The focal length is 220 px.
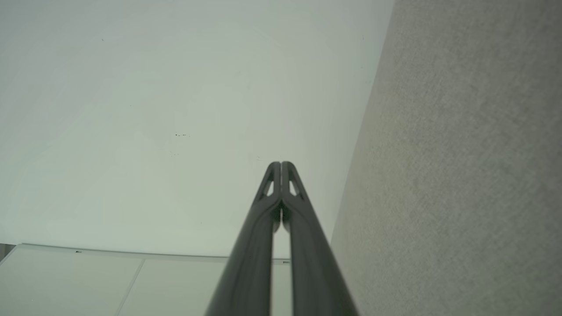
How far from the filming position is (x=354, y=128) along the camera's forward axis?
0.67m

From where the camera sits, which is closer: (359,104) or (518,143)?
(518,143)

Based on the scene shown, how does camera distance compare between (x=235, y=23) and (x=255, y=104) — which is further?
(x=255, y=104)

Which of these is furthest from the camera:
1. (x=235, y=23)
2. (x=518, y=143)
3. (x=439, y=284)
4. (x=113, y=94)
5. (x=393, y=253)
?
(x=113, y=94)

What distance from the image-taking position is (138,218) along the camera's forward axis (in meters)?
0.87

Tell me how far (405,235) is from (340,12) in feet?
1.59

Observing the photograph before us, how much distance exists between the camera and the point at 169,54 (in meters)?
0.55

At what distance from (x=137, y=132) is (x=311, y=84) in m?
0.57

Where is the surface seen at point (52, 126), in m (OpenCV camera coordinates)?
(-0.692, -0.088, 0.622)

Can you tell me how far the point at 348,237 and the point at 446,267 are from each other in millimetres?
283

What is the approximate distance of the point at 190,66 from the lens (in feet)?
1.85

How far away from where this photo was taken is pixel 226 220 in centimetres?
88.3

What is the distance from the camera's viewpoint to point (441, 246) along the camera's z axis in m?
0.18

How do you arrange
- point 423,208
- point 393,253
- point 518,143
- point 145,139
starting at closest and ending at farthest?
point 518,143 < point 423,208 < point 393,253 < point 145,139

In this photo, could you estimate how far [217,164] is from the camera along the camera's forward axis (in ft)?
2.53

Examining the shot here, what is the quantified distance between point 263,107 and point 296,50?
180 millimetres

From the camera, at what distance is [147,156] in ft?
2.45

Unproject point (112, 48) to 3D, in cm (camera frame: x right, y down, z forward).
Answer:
(-42.6, -27.2, 52.9)

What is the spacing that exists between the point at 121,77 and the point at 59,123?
0.26 metres

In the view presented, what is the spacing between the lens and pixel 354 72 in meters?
0.57

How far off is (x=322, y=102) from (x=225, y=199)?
0.53 meters

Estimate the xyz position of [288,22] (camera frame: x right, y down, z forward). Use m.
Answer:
(0.022, -0.314, 0.498)

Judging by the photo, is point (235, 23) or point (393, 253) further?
point (235, 23)
